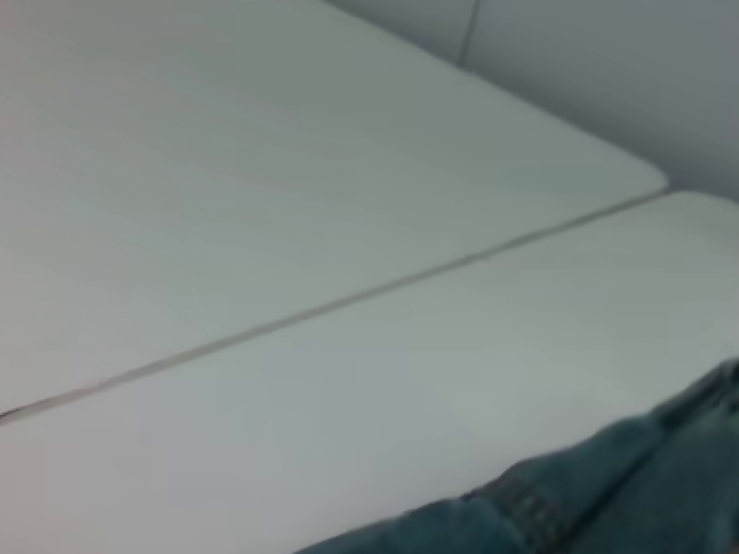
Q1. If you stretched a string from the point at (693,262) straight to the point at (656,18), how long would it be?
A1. 0.192 m

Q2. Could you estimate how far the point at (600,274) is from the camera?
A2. 0.573 m

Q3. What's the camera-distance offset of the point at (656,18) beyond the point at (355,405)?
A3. 0.302 m

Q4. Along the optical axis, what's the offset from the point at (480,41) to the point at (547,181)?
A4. -0.146 m

